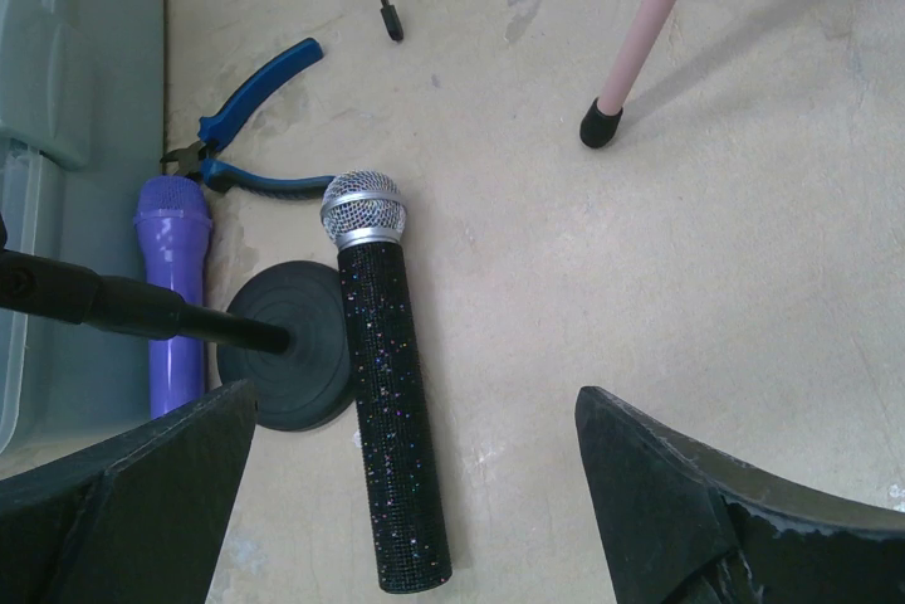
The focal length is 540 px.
If a box is put right beside the cylindrical glitter-black microphone near (362,210) on its right-hand side in the picture, is it horizontally closer to the purple plastic microphone near (174,225) than the cylindrical glitter-black microphone near (362,210) is? no
Would the purple plastic microphone near (174,225) survive a crop that discards everything to the right of the gripper? yes
